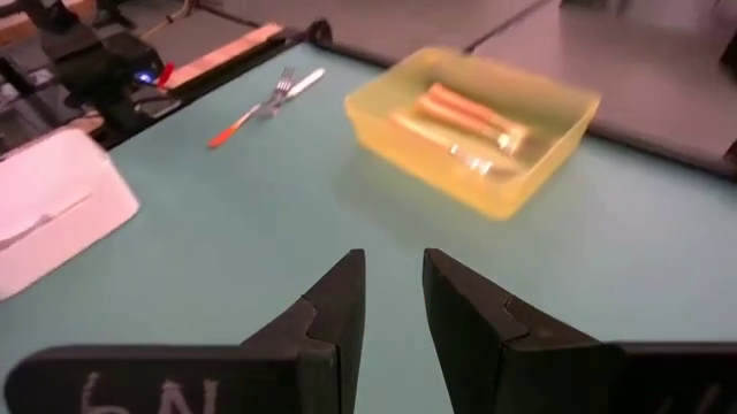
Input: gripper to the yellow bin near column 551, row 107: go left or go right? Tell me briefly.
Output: Should be right.
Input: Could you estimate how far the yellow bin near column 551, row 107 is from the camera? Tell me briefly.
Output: Close to 46.8 cm.
